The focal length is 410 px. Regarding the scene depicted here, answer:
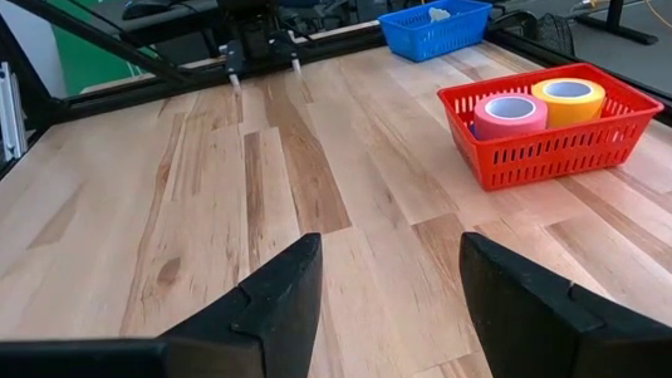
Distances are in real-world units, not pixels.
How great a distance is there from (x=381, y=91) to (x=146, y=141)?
327mm

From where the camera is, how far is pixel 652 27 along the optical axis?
2.798 m

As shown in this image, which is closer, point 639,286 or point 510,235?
point 639,286

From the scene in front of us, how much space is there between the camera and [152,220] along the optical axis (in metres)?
0.404

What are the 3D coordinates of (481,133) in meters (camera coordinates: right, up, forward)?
(0.127, 0.048, 0.348)

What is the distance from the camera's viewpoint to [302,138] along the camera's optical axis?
48.5 cm

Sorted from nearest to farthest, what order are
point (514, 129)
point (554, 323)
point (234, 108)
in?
point (554, 323) → point (514, 129) → point (234, 108)

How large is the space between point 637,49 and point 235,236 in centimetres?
316.9

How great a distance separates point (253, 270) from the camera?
322 millimetres

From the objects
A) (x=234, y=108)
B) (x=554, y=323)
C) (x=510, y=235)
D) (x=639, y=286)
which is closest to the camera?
(x=554, y=323)

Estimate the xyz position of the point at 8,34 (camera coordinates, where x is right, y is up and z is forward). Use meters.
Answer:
(-0.481, 0.227, 0.613)

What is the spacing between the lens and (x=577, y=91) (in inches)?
13.81

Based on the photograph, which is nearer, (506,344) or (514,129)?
(506,344)

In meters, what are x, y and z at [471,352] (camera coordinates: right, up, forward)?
(0.078, -0.093, 0.232)

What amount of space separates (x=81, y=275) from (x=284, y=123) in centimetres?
27.9

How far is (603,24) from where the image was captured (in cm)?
300.2

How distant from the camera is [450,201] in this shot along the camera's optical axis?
1.123ft

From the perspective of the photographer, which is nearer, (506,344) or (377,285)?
(506,344)

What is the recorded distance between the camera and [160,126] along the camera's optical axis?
1.960ft

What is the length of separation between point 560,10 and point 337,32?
353.6cm

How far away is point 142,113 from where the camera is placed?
655mm

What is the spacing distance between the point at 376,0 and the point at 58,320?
3.419 metres

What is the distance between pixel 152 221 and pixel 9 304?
0.123 metres
